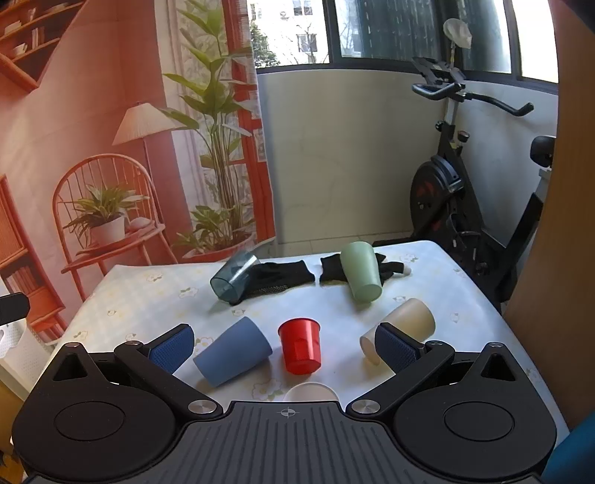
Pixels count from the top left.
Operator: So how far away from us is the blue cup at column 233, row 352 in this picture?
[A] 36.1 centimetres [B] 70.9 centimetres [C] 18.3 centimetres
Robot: [A] 36.1 centimetres
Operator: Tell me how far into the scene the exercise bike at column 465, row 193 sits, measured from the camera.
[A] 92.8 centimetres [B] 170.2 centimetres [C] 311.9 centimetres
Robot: [A] 92.8 centimetres
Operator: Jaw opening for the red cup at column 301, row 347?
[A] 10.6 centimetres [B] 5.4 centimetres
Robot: [B] 5.4 centimetres
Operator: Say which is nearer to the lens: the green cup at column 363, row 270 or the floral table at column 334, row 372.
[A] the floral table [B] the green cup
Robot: [A] the floral table
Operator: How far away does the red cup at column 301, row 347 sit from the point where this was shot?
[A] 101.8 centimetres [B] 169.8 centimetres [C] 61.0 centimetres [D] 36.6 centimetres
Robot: [D] 36.6 centimetres
